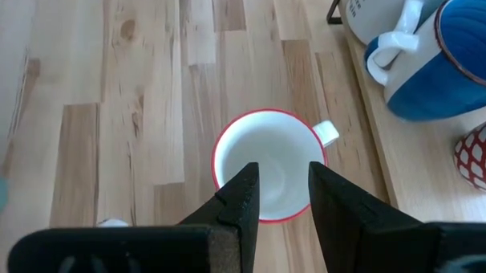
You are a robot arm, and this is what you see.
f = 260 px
**Question:** If the blue mug at (447, 77) and the handle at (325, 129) exchange spots in this image, where does the blue mug at (447, 77) sit relative to the handle, right or left?
(A) left
(B) right
**Answer:** (A) left

**Question:** Sweeping upward from the bottom border of the picture, would the blue mug at (447, 77) be reached after the handle?
(A) no
(B) yes
**Answer:** (B) yes

**Question:** An instruction says 'move ___ from the blue mug at (447, 77) to reach the handle' in the camera's view. Which word would make it wrong, left or right?
(A) left
(B) right
**Answer:** (B) right

